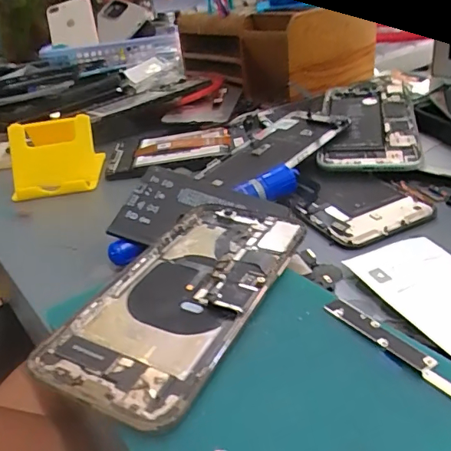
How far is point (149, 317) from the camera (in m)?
0.212
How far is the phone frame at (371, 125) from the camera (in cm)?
38.8
